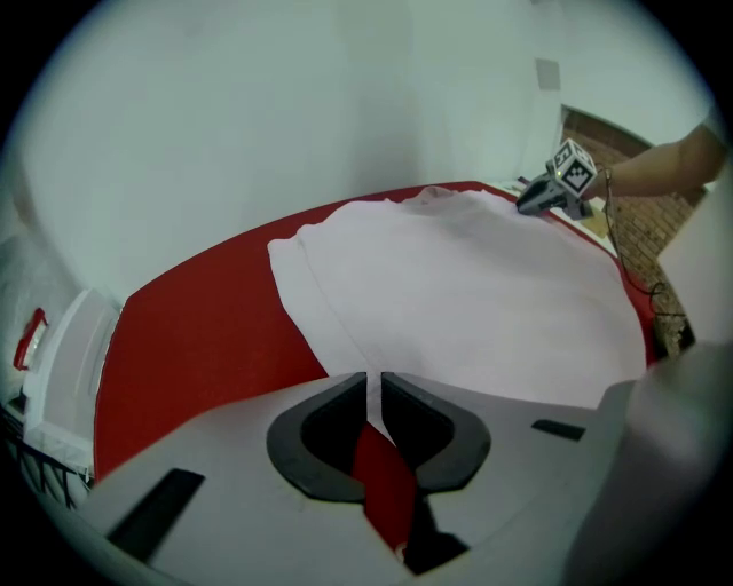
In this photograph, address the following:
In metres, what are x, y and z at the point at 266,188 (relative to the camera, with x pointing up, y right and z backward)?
(0.201, -0.204, -0.283)

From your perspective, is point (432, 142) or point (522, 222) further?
point (432, 142)

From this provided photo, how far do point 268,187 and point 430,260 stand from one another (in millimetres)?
331

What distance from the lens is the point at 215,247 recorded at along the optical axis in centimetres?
26.0

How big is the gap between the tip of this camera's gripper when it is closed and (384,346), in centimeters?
2.0

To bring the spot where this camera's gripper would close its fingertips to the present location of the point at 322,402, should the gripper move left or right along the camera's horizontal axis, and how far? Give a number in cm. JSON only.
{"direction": "left", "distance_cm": 3.0}

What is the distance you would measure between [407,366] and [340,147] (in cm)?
42.6

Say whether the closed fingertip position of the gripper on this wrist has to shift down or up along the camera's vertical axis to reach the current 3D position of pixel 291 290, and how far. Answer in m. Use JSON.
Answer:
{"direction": "up", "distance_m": 0.053}

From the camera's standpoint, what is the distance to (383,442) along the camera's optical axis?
3.44 inches

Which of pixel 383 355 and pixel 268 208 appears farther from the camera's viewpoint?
pixel 268 208

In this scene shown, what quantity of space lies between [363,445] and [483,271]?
195 millimetres

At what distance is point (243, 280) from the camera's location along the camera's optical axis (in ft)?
0.629

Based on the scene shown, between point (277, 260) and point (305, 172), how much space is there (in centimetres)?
22.9

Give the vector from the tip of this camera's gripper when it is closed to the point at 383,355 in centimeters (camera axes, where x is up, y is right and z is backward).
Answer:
(0.3, 0.2, -1.8)

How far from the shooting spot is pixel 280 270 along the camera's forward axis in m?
0.195

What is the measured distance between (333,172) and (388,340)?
38.1 cm

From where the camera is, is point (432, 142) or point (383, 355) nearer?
point (383, 355)

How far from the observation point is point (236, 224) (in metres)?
0.286

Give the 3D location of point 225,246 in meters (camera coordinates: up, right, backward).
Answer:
(0.079, -0.266, -0.259)

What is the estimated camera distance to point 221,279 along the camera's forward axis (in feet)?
0.641

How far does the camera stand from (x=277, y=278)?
18.8cm

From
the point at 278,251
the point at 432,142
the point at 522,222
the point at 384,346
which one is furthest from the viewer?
the point at 432,142

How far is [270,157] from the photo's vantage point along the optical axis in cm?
25.3

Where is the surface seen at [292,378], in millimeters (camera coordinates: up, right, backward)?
(-67, -58, -115)

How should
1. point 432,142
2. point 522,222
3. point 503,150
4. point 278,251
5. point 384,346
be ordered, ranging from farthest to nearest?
point 503,150 > point 432,142 > point 522,222 > point 278,251 > point 384,346

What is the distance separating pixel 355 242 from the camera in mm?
208

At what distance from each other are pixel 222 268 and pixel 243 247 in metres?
0.054
